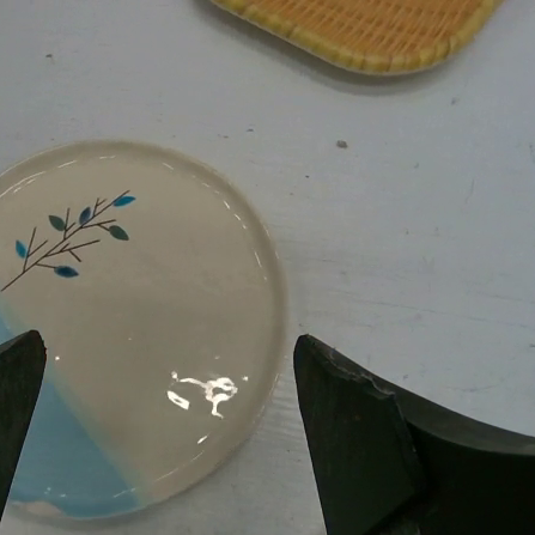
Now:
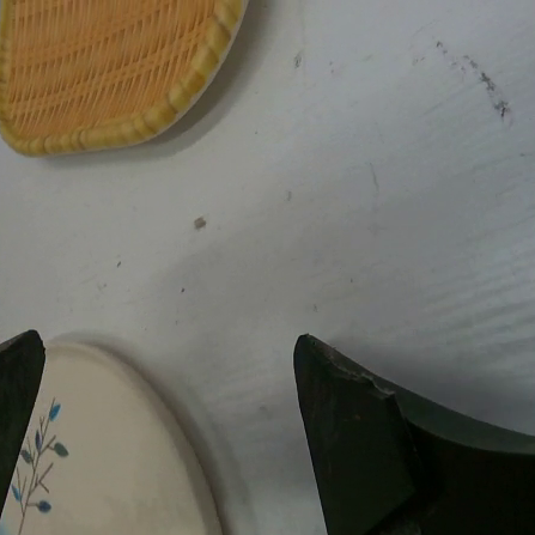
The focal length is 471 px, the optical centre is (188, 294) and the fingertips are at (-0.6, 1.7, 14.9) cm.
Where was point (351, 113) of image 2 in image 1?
[472, 147]
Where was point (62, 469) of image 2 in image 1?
[111, 249]
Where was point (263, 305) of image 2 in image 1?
[372, 215]
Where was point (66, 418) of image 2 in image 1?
[136, 211]
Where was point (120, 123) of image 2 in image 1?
[341, 46]
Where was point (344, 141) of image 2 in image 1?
[462, 159]
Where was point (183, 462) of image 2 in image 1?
[265, 275]
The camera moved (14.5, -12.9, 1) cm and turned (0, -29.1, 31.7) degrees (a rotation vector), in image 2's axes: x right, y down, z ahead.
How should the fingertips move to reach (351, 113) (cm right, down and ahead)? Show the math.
Match in image 1: (472, 147)
Lens distortion: small
Corrected for the turn = (472, 147) rotated by (0, 29.1, -31.7) degrees = (736, -223)
Parallax in x = 736 - 351 = 385 px
Pixels from centre = 736 - 188 = 548 px
Depth = (focal length * move right - pixels from centre * move ahead) / parallax = (471 * 14.5 - 548 * 1) / 385 = (6829.5 - 548) / 385 = 6281.5 / 385 = 16.3 cm
Right of the camera = (x - centre x) * depth / focal length = (351 - 188) * 16.3 / 471 = 5.6 cm
Down from the camera = (y - centre y) * depth / focal length = (113 - 294) * 16.3 / 471 = -6.3 cm
Offset = (right, down, depth) - fingertips = (5.6, -6.3, 16.3) - (-0.6, 1.7, 14.9) = (6.2, -8.0, 1.4) cm
Would the fingertips close on that exact spot? no
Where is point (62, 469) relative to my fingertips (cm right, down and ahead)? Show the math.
Match in image 1: (111, 249)
Lens distortion: small
Corrected for the turn = (111, 249) rotated by (0, 29.1, -31.7) degrees = (331, 229)
Parallax in x = 331 - 62 = 269 px
Pixels from centre = 331 - 188 = 143 px
Depth = (focal length * move right - pixels from centre * move ahead) / parallax = (471 * 14.5 - 143 * 1) / 269 = (6829.5 - 143) / 269 = 6686.5 / 269 = 24.9 cm
Right of the camera ~ -6.7 cm
Down from the camera ~ 9.4 cm
Offset = (right, down, depth) - fingertips = (-6.7, 9.4, 24.9) - (-0.6, 1.7, 14.9) = (-6.1, 7.7, 10.0) cm
Would the fingertips close on that exact spot? no
